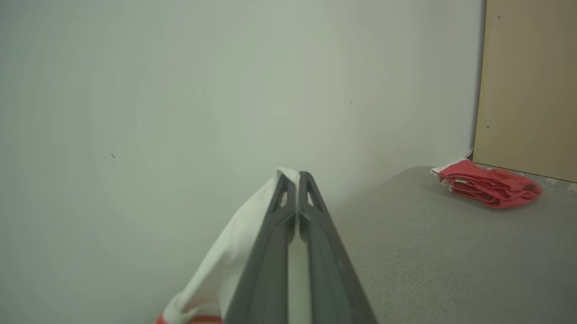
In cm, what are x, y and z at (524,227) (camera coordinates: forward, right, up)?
(33.4, 38.4, -11.7)

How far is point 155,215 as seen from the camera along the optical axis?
415 mm

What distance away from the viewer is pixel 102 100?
34.3 centimetres

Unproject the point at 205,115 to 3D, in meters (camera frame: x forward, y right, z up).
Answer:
(0.433, -0.160, 0.078)

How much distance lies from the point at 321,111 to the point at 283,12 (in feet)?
0.812

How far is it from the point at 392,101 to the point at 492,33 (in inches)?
27.35

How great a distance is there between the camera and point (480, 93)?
1.045 m

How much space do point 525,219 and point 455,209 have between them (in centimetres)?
10.3

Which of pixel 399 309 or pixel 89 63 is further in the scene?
pixel 89 63

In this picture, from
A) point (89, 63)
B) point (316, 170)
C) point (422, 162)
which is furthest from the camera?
point (422, 162)

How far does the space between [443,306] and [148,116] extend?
512mm

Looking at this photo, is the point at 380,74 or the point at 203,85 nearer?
the point at 203,85

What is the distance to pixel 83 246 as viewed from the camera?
361 millimetres

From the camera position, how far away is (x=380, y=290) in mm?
285

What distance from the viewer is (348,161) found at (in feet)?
2.211

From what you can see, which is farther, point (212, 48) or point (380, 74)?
point (380, 74)

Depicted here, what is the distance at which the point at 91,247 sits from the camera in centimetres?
36.8

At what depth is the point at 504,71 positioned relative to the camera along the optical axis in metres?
0.944

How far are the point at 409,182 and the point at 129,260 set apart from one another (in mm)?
628

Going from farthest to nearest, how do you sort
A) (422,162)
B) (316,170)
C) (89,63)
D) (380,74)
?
(422,162)
(380,74)
(316,170)
(89,63)

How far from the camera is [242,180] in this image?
0.499 m

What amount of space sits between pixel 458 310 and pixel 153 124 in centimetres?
51.7

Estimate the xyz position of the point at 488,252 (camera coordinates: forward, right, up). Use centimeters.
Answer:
(30.4, 29.2, -14.1)
